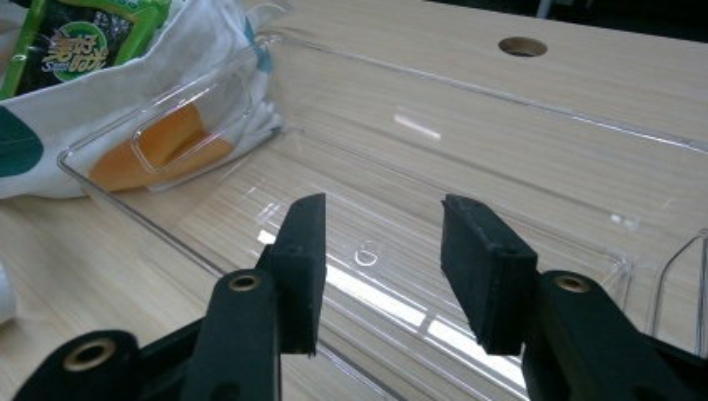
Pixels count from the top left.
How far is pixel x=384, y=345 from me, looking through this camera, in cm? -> Roughly 17.9 centimetres from the viewpoint.
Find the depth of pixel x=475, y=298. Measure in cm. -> I'd say 8.1 centimetres.
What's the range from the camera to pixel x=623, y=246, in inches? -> Roughly 8.2 inches from the viewpoint.
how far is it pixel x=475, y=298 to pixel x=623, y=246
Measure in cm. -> Roughly 18.2 centimetres in a straight line.
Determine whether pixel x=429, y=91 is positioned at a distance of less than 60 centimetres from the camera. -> Yes
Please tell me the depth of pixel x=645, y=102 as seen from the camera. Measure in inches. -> Roughly 11.9 inches from the viewpoint.
